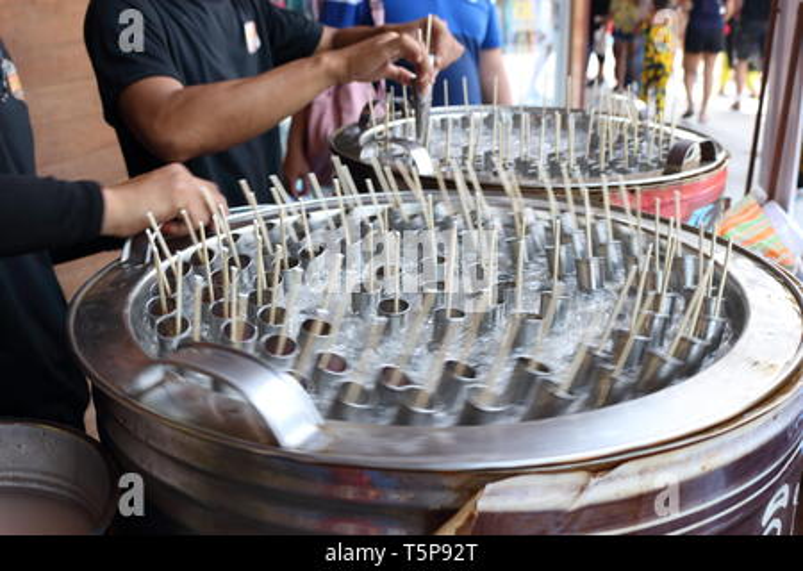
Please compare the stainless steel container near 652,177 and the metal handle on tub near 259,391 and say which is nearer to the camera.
the metal handle on tub
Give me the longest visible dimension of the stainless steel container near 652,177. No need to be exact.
0.7 metres
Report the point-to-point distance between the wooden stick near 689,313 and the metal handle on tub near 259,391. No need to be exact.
0.5 metres
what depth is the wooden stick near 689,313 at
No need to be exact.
1.5 metres
